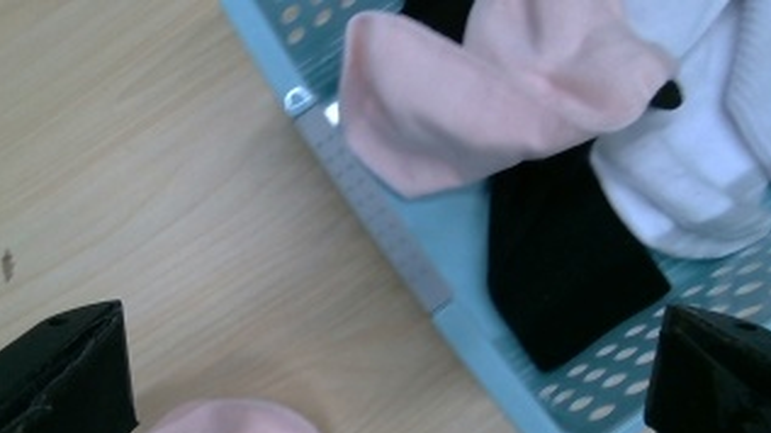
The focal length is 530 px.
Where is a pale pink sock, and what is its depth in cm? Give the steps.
Location: (456, 110)
Endpoints: (342, 109), (669, 74)
Size in pixels = √((669 − 342)² + (109 − 74)²) = 329 px
Physical size ≈ 12.8 cm
Distance = focal length × physical size ÷ size in pixels = 530 × 12.8 ÷ 329 = 20.6 cm
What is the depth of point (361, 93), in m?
0.23
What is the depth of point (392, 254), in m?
0.17
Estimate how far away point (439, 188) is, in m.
0.25
